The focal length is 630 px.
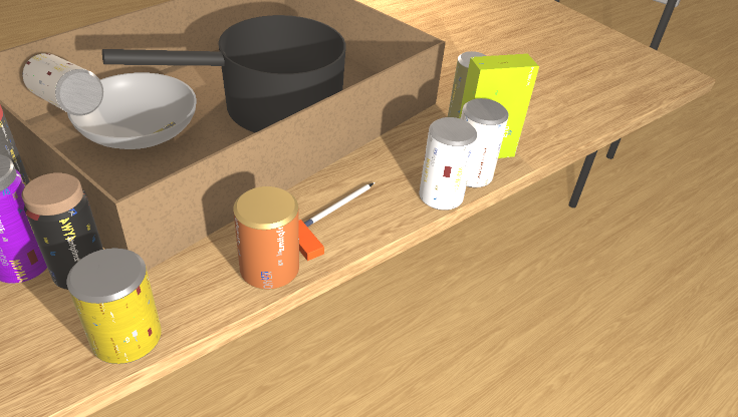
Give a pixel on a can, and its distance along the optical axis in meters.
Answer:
(447, 162), 0.848 meters

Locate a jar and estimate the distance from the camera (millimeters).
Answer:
(60,223), 683 millimeters

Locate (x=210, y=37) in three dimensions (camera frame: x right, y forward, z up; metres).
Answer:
(-0.295, 1.184, 0.319)

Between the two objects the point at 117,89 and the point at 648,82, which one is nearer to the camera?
the point at 117,89

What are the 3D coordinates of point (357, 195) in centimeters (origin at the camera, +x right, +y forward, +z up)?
(-1.6, 91.8, 1.8)

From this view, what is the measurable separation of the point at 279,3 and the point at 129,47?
33.2 cm

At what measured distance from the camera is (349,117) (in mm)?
949

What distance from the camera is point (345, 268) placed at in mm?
814

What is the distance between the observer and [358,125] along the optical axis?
0.98m

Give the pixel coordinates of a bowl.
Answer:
(138,111)

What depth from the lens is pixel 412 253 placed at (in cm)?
197.6

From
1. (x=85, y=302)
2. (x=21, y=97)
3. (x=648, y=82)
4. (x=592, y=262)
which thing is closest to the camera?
(x=85, y=302)

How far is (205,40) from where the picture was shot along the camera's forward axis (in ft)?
3.87

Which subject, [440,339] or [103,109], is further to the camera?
[440,339]

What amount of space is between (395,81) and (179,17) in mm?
414

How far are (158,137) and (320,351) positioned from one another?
3.006 ft

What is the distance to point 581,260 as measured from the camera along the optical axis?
2.00 metres

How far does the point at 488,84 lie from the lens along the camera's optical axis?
2.983ft

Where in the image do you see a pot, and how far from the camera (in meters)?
[263, 53], 1.113 meters

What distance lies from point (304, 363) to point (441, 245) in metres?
0.61

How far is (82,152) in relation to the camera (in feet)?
3.11
